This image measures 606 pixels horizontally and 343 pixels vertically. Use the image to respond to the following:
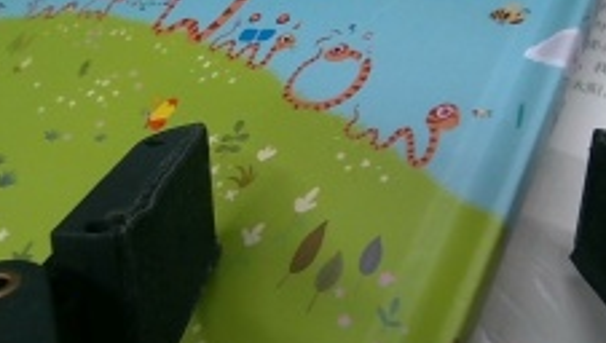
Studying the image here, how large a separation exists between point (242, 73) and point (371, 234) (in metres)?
0.054

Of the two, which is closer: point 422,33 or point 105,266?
point 105,266

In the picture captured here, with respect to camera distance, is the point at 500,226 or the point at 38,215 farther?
the point at 38,215

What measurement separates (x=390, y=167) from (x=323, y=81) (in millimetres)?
27

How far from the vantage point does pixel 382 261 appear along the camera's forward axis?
8.4 centimetres

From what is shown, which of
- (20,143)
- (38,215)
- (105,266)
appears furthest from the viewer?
(20,143)

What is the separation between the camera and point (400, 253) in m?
0.083

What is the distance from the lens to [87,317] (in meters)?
0.068

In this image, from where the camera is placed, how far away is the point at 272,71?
12.1cm

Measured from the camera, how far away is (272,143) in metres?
0.105

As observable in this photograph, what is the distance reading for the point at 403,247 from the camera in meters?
0.083

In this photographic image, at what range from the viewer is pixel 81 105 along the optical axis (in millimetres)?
144

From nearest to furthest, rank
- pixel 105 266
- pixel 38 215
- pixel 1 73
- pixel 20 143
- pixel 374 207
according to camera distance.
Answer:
pixel 105 266 → pixel 374 207 → pixel 38 215 → pixel 20 143 → pixel 1 73

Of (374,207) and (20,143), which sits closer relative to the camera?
(374,207)

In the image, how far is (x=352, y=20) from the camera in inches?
4.79

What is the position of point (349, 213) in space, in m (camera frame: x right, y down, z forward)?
(0.007, 0.006, 0.090)

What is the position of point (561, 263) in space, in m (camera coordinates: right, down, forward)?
(0.047, 0.017, 0.104)

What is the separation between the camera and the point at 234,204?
0.101 meters

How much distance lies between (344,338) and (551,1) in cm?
6.9

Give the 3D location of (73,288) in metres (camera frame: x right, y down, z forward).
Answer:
(-0.025, 0.013, 0.067)

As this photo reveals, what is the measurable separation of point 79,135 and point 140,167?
6.3 centimetres

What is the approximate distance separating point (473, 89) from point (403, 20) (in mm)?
27
